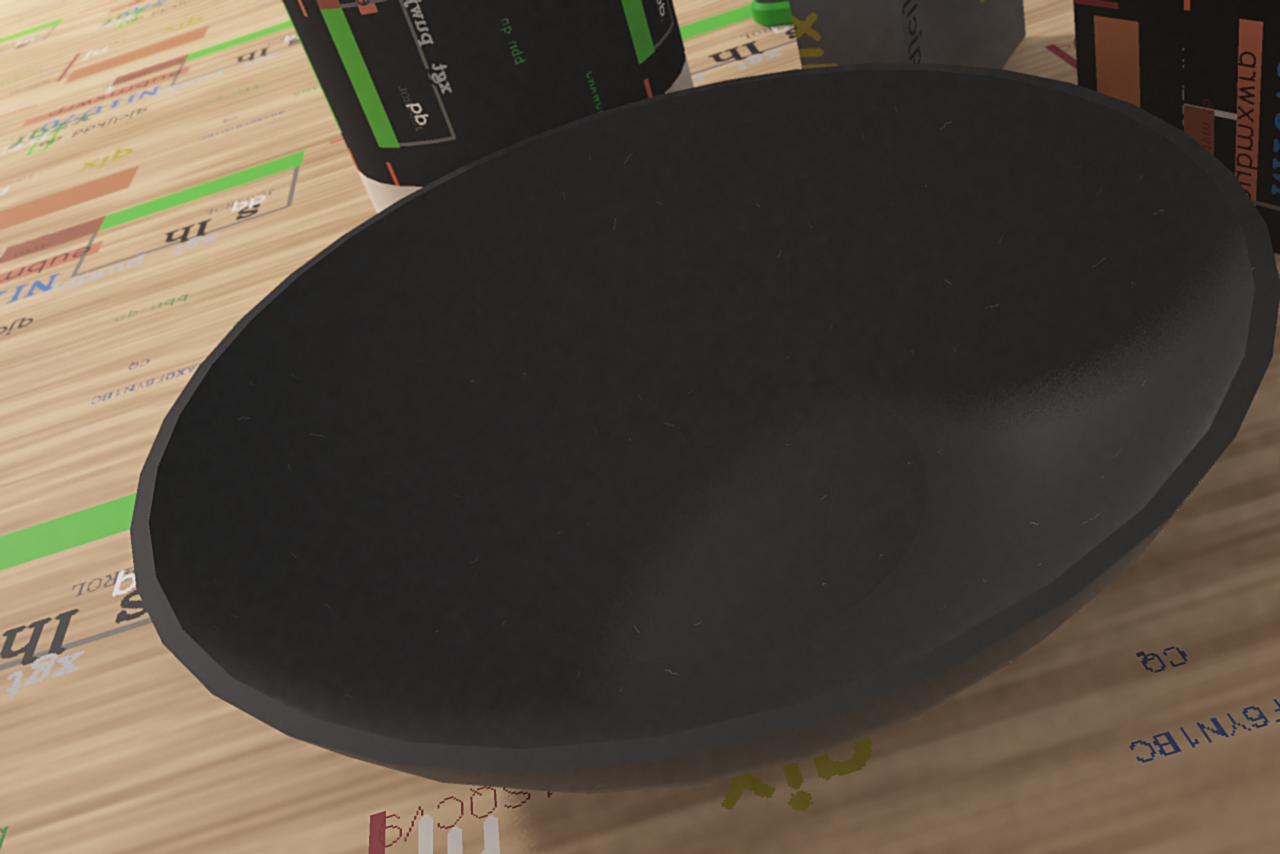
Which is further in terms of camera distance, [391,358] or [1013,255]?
[391,358]

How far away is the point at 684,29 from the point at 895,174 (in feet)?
0.700

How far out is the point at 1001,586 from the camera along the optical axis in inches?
6.79

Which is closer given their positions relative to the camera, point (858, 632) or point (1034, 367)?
point (858, 632)

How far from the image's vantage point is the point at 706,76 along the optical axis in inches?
15.32

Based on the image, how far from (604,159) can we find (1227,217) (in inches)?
5.22

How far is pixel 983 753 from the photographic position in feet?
0.543

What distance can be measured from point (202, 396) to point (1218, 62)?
196 mm

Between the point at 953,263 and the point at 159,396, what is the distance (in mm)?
208

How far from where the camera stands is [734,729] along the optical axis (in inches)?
4.77

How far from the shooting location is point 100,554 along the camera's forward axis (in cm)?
26.4

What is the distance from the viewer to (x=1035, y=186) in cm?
21.8

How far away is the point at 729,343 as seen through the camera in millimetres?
252

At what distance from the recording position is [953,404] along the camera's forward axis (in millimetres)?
218

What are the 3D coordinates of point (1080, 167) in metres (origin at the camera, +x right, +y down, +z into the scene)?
(0.077, -0.045, 0.209)

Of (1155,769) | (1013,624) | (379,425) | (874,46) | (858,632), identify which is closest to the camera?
(1013,624)

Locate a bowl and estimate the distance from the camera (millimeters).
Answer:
(708, 427), 234 millimeters

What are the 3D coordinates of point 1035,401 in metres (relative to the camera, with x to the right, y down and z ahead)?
(0.067, -0.004, 0.203)
